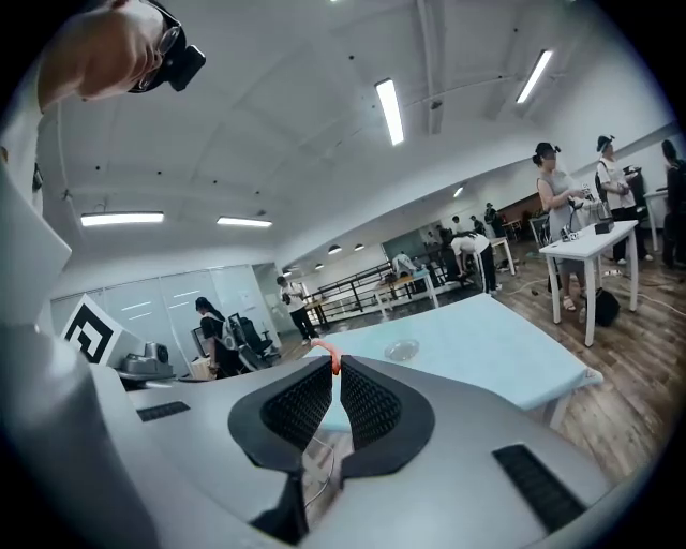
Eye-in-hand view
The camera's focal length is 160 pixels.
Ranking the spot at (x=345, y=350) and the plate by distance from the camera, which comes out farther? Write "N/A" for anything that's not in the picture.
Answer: spot at (x=345, y=350)
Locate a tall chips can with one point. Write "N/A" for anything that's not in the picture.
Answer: N/A
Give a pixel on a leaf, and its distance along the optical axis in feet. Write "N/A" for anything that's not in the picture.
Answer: N/A
